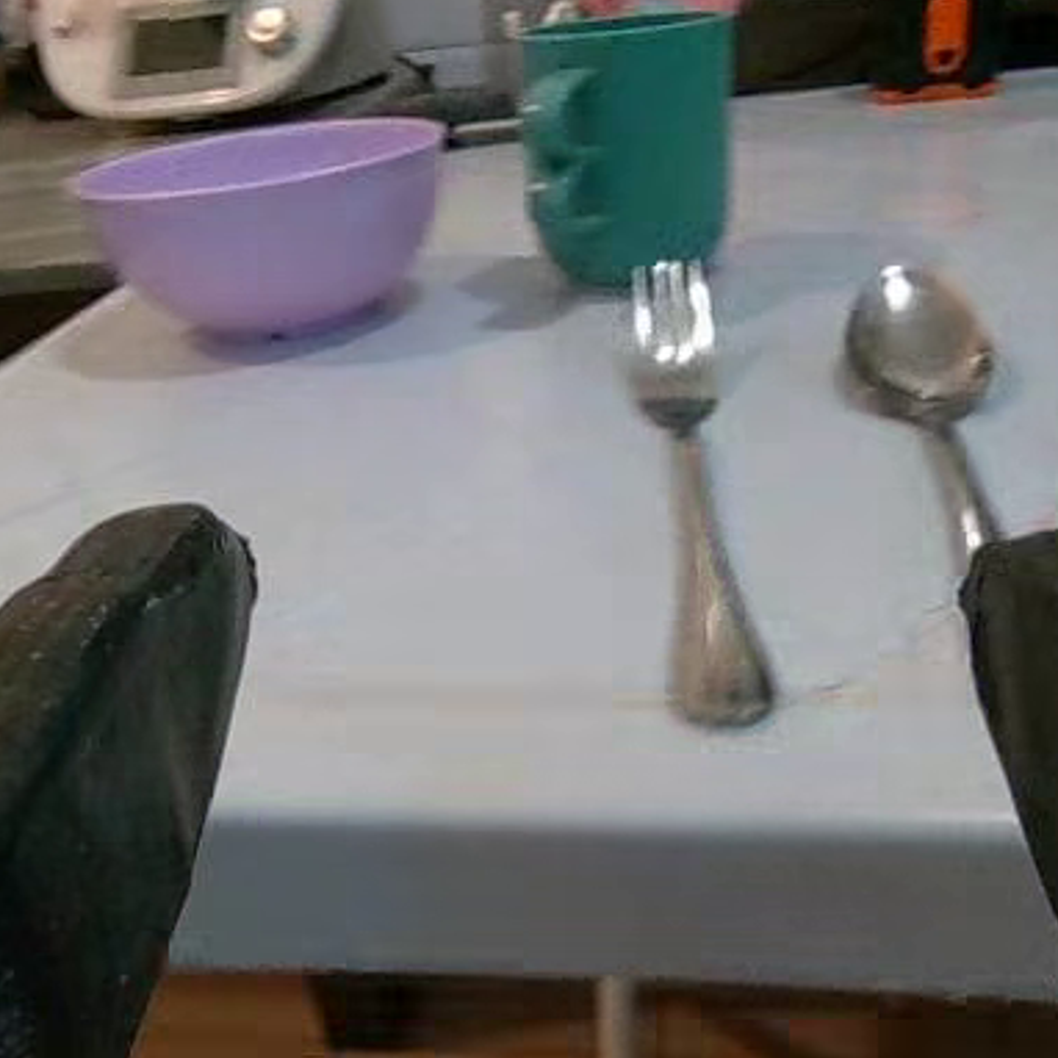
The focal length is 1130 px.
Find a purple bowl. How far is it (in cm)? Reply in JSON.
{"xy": [281, 228], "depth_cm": 38.5}
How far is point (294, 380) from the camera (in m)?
0.394
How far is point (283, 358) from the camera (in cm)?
41.7
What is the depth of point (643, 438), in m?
0.316
